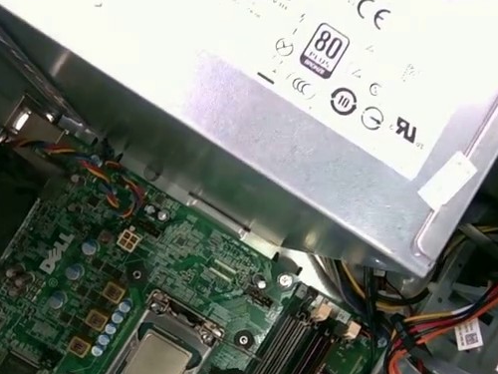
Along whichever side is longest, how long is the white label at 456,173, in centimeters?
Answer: Roughly 1.6 centimeters.
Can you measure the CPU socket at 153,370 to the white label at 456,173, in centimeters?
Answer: Roughly 18.7 centimeters.
